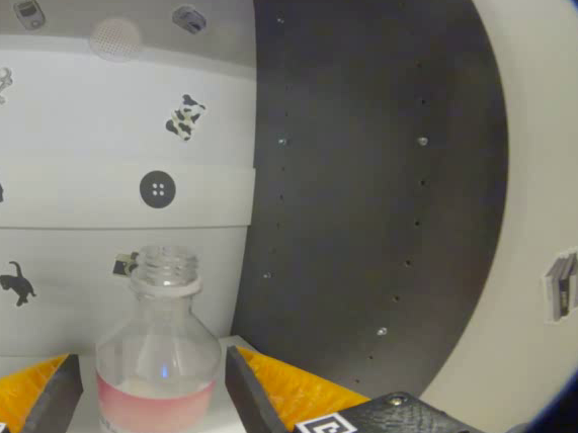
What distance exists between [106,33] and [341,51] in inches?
9.62

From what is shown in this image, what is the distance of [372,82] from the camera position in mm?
259

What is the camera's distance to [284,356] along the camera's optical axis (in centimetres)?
34.8

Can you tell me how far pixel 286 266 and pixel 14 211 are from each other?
0.29 metres

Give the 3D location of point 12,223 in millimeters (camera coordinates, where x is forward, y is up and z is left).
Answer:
(219, -12, 252)

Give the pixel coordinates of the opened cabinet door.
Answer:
(550,209)

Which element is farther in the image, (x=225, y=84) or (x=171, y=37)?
(x=225, y=84)

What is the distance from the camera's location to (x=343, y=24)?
0.873 feet

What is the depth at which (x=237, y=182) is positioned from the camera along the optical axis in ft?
1.25

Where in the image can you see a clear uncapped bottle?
(155, 392)

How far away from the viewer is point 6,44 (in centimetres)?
17.9

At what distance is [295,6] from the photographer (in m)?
0.31

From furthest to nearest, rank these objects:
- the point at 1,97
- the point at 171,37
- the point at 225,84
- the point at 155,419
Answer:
the point at 225,84
the point at 171,37
the point at 1,97
the point at 155,419

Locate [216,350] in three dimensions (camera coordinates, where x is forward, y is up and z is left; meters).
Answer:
(0.143, -0.074, 0.029)

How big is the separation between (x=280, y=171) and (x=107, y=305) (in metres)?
0.26

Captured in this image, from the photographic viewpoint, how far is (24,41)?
0.19 meters

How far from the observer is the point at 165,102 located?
30.7cm

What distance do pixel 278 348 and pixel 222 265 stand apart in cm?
13.7

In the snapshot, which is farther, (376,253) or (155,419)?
(376,253)
